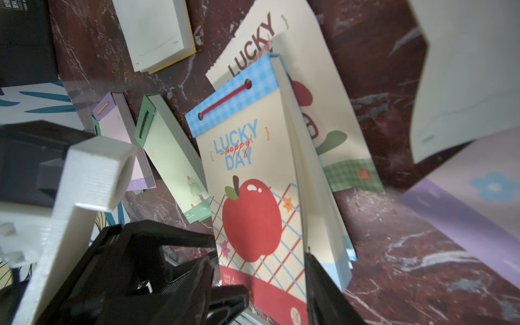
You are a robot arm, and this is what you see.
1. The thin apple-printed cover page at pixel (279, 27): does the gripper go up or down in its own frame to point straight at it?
up
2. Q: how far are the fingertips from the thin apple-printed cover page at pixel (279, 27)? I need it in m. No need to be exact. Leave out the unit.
0.13
